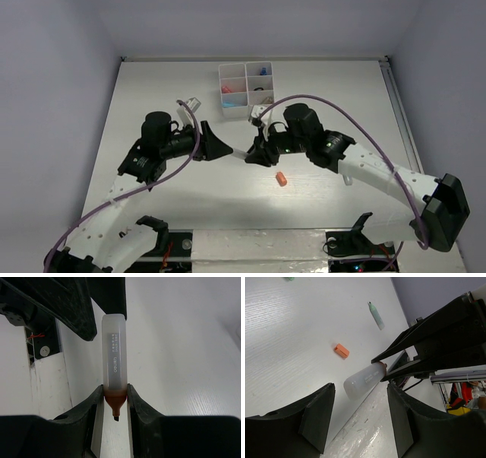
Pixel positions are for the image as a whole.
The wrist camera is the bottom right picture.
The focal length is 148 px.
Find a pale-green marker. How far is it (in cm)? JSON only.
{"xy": [376, 315], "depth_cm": 52.7}
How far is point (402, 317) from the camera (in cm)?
69.4
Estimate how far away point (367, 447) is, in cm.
43.4
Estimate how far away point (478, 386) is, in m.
1.31
